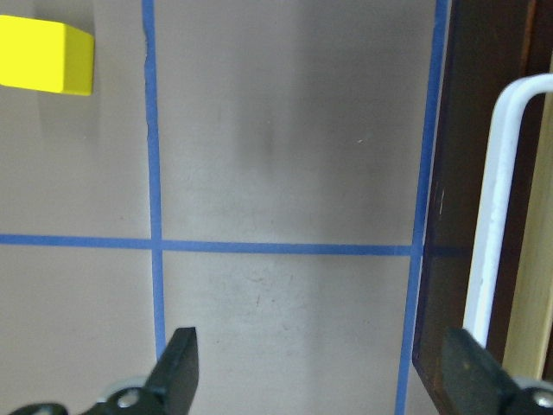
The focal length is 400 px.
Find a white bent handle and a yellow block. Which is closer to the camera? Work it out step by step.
White bent handle: at (511, 103), depth ≈ 18.3 cm
Yellow block: at (47, 55), depth ≈ 29.5 cm
Comparison: 18.3 < 29.5
Closer to the camera: white bent handle
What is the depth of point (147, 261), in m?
0.39
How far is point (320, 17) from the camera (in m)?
0.33
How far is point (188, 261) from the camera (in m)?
0.39
